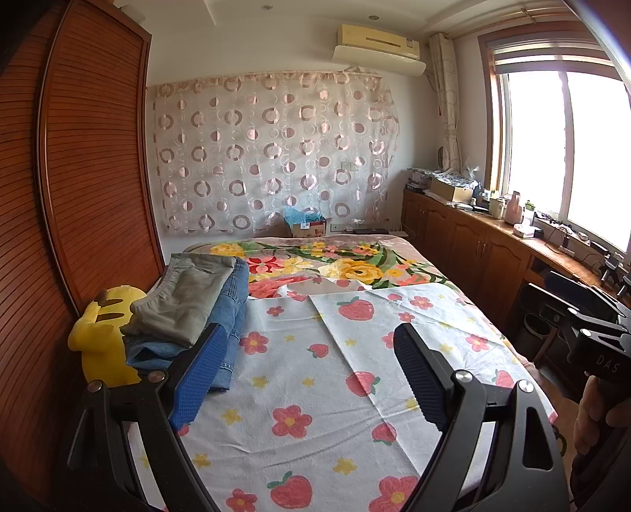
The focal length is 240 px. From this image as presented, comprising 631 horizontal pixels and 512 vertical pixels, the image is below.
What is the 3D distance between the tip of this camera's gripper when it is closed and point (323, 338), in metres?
0.305

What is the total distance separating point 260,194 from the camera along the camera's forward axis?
6.417ft

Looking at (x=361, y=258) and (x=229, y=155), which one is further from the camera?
(x=229, y=155)

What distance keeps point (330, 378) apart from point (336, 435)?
0.322 ft

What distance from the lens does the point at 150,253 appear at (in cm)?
106.4

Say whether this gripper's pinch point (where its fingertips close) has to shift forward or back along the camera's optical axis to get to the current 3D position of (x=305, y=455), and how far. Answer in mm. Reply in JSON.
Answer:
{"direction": "forward", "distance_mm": 98}

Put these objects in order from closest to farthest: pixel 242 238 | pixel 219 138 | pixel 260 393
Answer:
pixel 260 393, pixel 219 138, pixel 242 238

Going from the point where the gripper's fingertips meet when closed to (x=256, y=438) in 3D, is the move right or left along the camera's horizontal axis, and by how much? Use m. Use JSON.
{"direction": "left", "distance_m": 0.069}

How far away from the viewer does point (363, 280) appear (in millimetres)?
1076

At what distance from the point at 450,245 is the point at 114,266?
2024 millimetres

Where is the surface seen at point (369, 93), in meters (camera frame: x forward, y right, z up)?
(1.682, 0.503, 1.491)

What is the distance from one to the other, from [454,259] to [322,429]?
1.694m

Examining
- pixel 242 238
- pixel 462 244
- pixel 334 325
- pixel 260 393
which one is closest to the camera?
pixel 260 393

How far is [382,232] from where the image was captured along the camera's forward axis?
6.950 ft

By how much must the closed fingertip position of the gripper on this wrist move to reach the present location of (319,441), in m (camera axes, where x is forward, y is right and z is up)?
(0.115, 0.010, -0.181)

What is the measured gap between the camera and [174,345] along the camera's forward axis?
0.285m

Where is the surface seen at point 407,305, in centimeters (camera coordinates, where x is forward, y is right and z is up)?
(50.2, 21.1, -8.5)

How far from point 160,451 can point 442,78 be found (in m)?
2.499

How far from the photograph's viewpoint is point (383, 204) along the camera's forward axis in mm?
2151

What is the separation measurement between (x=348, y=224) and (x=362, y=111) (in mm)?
1040

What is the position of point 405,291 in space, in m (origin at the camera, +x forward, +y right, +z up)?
(0.551, 0.225, -0.060)

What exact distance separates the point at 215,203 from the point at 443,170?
2.016 metres

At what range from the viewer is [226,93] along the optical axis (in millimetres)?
1530

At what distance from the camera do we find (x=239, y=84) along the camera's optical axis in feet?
4.966

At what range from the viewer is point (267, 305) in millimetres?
505

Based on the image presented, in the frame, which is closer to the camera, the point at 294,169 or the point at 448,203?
the point at 448,203

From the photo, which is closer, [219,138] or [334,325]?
[334,325]
